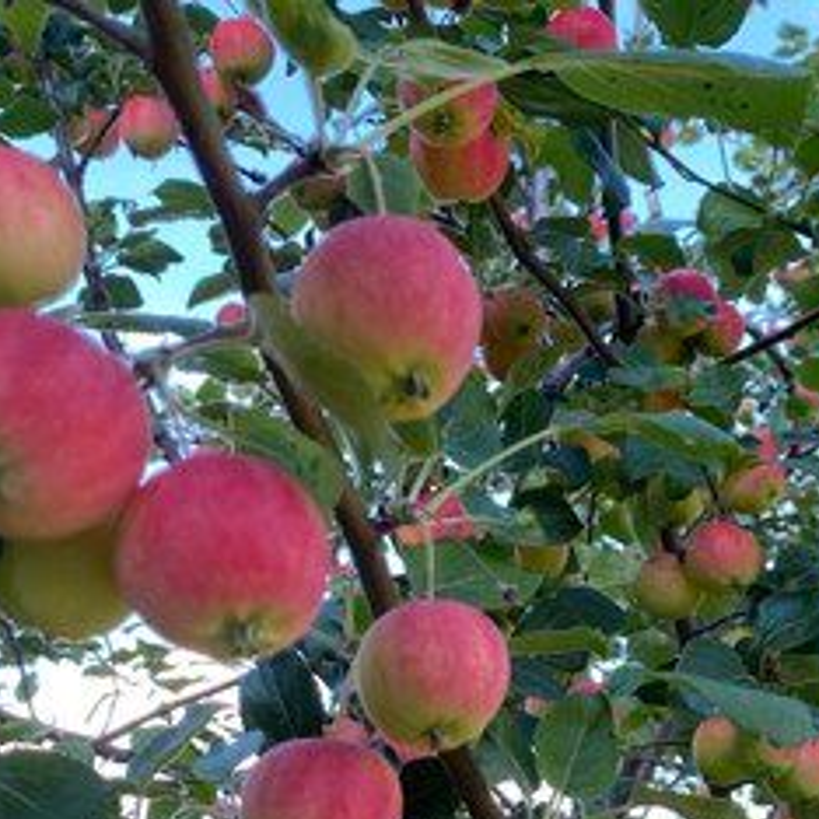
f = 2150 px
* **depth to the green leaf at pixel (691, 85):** 54.6 centimetres
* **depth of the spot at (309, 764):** 62.0 centimetres
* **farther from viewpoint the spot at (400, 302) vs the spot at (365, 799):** the spot at (365, 799)
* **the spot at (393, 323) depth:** 52.5 centimetres
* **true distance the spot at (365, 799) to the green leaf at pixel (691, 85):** 22.0 centimetres
